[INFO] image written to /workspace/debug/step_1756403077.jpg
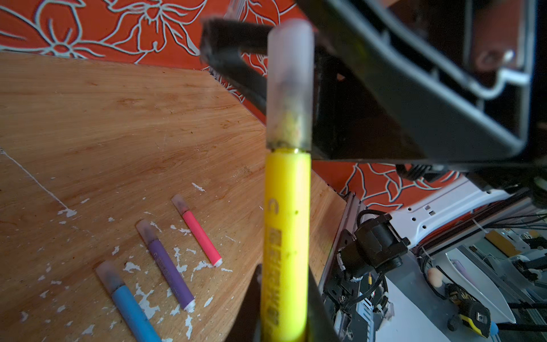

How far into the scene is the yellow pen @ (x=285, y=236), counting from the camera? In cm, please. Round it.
6 centimetres.

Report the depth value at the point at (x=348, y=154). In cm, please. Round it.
10 centimetres.

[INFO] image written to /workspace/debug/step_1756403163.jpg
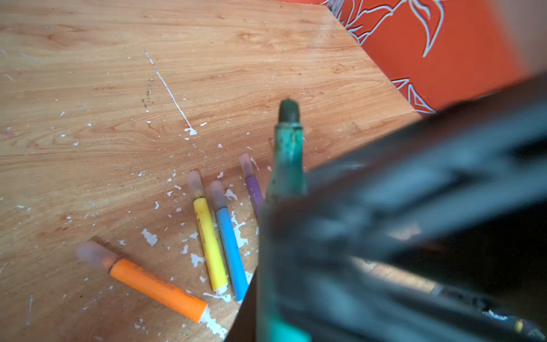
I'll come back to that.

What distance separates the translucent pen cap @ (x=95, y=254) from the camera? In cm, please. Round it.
18 centimetres.

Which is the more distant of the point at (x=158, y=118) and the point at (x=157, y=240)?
The point at (x=158, y=118).

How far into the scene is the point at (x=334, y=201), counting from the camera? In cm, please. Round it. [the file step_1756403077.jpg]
61 centimetres.

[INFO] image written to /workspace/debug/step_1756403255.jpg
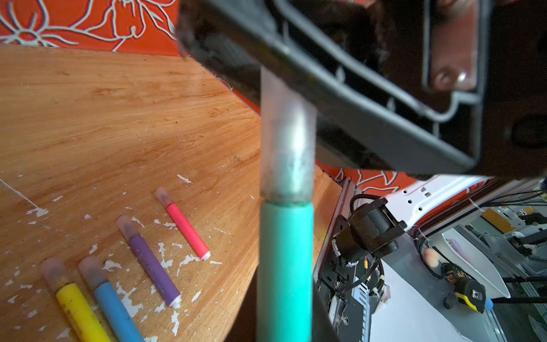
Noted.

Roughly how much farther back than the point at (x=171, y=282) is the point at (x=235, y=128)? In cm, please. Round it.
31 centimetres.

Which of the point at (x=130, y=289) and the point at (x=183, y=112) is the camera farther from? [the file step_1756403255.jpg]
The point at (x=183, y=112).

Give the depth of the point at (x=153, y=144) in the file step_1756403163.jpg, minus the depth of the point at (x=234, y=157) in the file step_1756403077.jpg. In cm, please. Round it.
-24 centimetres.

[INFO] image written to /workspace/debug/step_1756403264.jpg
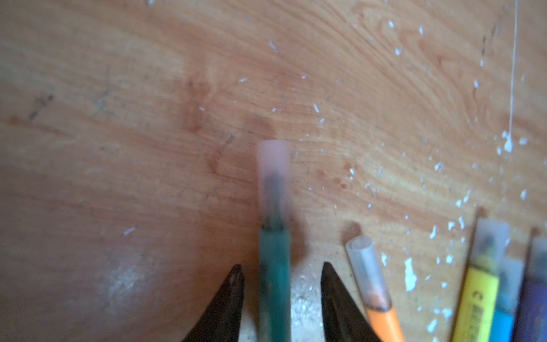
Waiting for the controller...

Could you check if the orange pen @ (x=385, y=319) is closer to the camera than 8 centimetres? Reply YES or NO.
NO.

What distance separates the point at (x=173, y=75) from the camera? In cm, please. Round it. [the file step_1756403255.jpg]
58 centimetres.

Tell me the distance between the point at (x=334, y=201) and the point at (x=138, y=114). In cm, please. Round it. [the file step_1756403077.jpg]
56 centimetres.

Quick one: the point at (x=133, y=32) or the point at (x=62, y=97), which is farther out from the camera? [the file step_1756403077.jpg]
The point at (x=133, y=32).

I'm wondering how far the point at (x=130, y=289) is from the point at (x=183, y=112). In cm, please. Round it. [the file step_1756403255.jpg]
38 centimetres.

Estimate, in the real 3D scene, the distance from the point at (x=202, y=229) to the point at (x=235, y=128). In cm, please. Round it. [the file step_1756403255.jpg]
31 centimetres.

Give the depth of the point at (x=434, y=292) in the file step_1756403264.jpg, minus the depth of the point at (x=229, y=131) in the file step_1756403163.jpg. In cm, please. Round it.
-17 centimetres.

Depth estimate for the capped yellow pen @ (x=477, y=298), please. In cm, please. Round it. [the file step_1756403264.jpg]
13 centimetres.

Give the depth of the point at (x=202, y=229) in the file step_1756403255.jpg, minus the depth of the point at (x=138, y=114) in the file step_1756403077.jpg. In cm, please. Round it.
-11 centimetres.

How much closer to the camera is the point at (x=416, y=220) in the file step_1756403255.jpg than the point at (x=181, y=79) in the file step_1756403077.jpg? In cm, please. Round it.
29 centimetres.

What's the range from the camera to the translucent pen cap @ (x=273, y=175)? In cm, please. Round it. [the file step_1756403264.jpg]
10 centimetres.

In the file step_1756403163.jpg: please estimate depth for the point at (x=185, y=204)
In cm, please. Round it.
23 centimetres.

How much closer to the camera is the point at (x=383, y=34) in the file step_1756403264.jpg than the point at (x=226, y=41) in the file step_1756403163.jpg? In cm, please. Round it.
27 centimetres.

